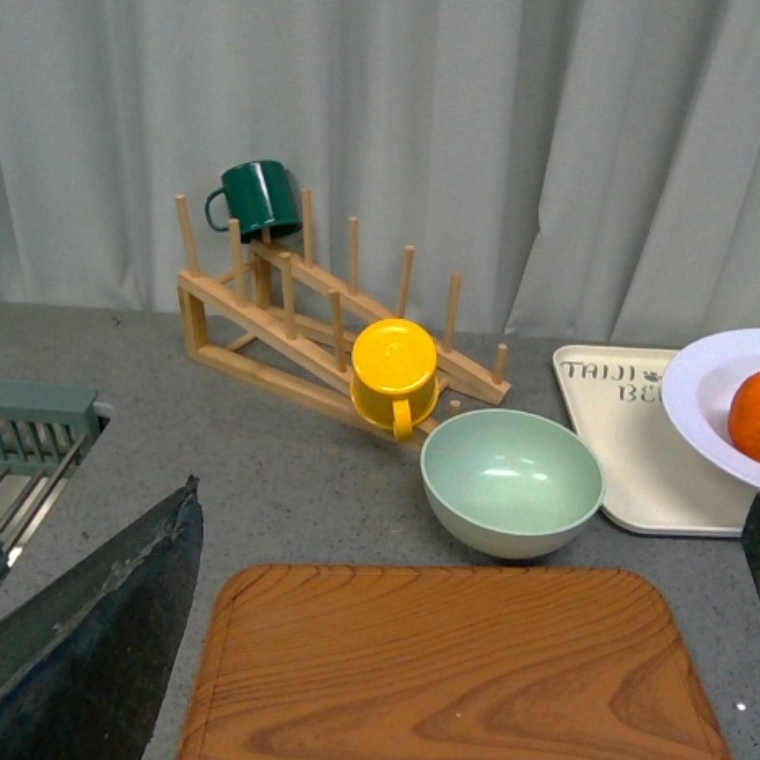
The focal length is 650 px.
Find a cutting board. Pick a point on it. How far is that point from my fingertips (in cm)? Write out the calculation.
Where the fingertips would meet: pixel (473, 510), depth ~ 10.2 cm
Cutting board: pixel (441, 677), depth ~ 38.8 cm
Forward = object depth - fingertip depth = 38.8 - 10.2 = 28.6 cm
Right of the fingertips ~ 1.0 cm
Down from the fingertips ~ 15.3 cm
Distance = sqrt(forward**2 + right**2 + down**2) = sqrt(28.6**2 + 1.0**2 + 15.3**2) = 32.5 cm
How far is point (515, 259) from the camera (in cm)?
72.8
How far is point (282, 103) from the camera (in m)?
0.65
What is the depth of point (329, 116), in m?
0.65
